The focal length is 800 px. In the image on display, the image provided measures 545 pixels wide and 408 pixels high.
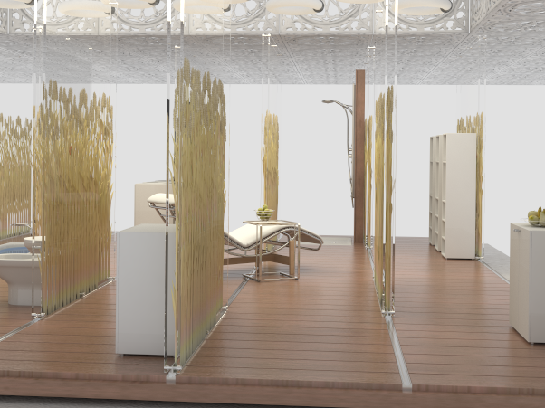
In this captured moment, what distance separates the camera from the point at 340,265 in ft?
28.8

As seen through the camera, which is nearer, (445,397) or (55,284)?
(445,397)

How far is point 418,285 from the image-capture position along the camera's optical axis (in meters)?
7.49

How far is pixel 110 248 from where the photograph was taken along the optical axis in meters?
7.40

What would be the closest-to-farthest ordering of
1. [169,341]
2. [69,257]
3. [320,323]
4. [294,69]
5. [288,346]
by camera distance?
[169,341] < [288,346] < [320,323] < [69,257] < [294,69]

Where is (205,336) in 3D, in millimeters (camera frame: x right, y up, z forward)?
(-428, -836, 5149)

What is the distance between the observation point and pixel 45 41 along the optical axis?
5650 millimetres

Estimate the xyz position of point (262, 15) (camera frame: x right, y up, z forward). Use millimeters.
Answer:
(-138, 2497, 10527)

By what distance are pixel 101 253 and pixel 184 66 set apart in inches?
127

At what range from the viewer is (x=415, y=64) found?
1374 cm

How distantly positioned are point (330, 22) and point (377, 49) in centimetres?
348

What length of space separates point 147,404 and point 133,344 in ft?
1.50

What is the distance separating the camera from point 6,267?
20.5 ft

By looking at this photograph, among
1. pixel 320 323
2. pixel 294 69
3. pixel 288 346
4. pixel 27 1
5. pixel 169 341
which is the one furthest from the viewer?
pixel 294 69

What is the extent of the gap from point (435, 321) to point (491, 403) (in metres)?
1.70

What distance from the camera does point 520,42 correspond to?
11.1m

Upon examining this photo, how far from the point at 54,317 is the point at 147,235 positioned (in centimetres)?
155

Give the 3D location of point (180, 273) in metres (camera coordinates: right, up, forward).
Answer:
(-0.49, -0.37, 4.34)

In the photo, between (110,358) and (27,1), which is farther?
(27,1)

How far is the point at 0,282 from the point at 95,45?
2.36 meters

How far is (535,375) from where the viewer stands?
14.5ft

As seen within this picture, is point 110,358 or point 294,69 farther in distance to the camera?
point 294,69

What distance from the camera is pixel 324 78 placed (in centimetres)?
1629
